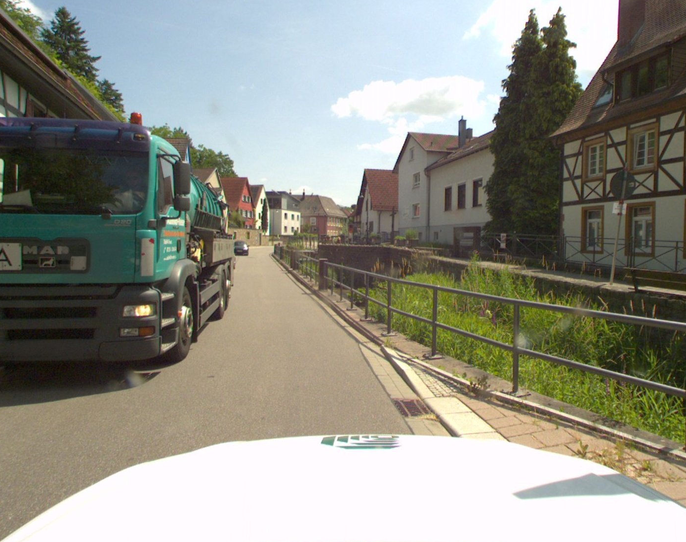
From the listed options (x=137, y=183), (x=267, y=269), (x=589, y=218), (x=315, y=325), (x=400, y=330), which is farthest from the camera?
(x=267, y=269)

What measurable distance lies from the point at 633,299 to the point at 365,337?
504 centimetres

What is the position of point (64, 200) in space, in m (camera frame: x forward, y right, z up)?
(6.49, -3.73, 0.94)

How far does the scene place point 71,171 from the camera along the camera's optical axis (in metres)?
7.23

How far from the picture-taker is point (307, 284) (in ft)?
64.8

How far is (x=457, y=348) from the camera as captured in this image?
708 cm

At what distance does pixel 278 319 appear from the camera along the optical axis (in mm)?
10676

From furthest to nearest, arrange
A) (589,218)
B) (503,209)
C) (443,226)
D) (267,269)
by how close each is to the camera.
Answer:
1. (443,226)
2. (267,269)
3. (503,209)
4. (589,218)

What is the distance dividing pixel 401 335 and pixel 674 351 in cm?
447

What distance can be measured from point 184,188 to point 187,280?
1.35m

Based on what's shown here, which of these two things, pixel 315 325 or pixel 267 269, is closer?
pixel 315 325

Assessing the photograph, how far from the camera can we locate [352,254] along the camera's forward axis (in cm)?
2555

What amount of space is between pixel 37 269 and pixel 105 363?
4.49 feet

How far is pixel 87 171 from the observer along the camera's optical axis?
7.26m

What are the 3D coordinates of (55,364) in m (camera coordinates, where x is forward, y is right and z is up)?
(6.06, -3.56, -1.13)

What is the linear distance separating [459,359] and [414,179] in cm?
3784

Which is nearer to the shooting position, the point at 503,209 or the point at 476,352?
the point at 476,352

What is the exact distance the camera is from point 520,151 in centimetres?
2413

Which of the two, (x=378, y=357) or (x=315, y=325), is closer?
(x=378, y=357)

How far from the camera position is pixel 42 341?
5.72 m

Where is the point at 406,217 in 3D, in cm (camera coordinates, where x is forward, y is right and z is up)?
(4508, 608, 501)

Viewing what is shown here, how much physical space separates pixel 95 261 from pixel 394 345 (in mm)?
4286

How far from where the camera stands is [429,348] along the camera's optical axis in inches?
284
